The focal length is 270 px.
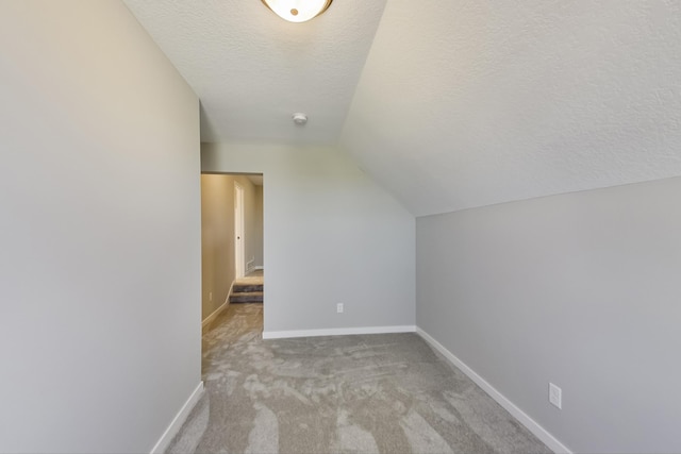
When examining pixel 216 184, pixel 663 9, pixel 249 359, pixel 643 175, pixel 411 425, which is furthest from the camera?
pixel 216 184

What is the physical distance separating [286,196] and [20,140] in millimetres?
2423

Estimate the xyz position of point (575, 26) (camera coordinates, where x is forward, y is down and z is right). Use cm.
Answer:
(86, -63, 74)

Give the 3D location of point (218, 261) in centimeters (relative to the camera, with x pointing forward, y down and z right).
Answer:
(409, 51, -182)

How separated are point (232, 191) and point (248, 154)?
2002 millimetres

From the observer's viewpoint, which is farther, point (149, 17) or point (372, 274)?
point (372, 274)

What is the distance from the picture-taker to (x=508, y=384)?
185 centimetres

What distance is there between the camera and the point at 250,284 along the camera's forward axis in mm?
4805

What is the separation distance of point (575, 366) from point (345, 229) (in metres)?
2.32

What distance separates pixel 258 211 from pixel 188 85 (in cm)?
566

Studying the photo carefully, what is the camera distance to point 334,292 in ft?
10.8

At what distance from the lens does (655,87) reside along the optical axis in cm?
85

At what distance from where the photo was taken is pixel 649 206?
111cm

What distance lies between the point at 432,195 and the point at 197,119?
2052 millimetres

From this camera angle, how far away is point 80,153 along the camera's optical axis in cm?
103

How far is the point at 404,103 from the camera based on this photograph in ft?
5.53

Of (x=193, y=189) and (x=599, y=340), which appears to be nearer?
(x=599, y=340)

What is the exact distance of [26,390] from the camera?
32.7 inches

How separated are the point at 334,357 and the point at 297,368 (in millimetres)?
393

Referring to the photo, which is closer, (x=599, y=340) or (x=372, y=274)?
(x=599, y=340)

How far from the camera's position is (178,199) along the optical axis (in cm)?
176

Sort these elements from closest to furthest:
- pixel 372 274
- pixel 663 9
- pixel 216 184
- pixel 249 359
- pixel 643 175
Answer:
pixel 663 9, pixel 643 175, pixel 249 359, pixel 372 274, pixel 216 184

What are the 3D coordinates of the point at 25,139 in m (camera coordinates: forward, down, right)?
(0.82, -0.26, -0.95)
